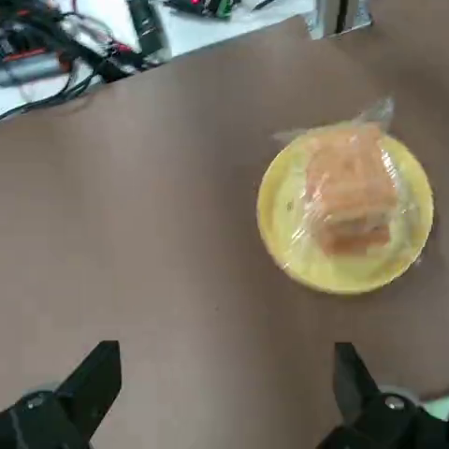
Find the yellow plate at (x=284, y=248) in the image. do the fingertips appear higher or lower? lower
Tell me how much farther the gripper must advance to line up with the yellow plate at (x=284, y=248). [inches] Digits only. 9.9
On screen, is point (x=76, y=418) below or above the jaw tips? below
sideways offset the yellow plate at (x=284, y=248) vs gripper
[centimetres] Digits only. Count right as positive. +4.4
